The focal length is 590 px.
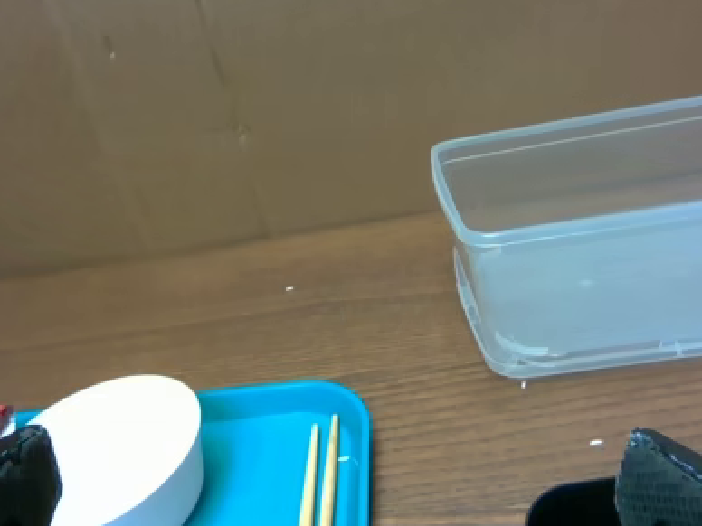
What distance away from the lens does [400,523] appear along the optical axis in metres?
0.302

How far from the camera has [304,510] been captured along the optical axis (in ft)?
1.021

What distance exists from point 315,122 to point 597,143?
0.872 feet

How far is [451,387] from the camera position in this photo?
385 millimetres

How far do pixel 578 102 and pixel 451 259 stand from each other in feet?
0.674

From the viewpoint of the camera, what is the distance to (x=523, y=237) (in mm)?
326

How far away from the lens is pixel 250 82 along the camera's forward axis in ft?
1.879

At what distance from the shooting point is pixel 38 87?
0.582m

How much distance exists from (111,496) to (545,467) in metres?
0.226

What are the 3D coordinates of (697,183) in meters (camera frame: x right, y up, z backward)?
(0.293, 0.067, -0.499)

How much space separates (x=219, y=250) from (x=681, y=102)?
462 mm

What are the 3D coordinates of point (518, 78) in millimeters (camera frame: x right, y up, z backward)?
(161, 178, -563)

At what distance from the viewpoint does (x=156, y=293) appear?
0.588m

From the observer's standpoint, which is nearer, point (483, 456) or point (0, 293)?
point (483, 456)

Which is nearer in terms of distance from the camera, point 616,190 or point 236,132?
point 616,190

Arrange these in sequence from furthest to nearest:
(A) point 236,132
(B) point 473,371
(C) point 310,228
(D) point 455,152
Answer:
(C) point 310,228
(A) point 236,132
(D) point 455,152
(B) point 473,371

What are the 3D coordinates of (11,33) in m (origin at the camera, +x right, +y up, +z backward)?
(-0.333, 0.226, -0.556)

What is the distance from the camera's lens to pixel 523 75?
561 mm

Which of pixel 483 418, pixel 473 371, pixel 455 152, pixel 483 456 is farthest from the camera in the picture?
pixel 455 152

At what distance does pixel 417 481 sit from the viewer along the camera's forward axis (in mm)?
323

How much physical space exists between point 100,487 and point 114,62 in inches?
16.66

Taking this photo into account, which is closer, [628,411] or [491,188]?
[628,411]

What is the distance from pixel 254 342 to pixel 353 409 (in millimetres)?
140
